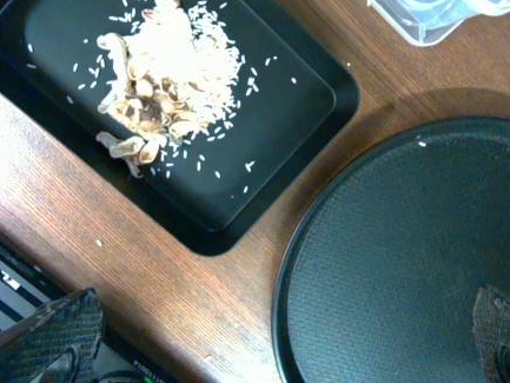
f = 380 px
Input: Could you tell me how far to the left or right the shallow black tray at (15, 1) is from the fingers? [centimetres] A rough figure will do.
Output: 22 centimetres left.
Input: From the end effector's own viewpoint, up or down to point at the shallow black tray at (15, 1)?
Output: Up.
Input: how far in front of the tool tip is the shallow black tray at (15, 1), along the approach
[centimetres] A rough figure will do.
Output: Approximately 26 centimetres.
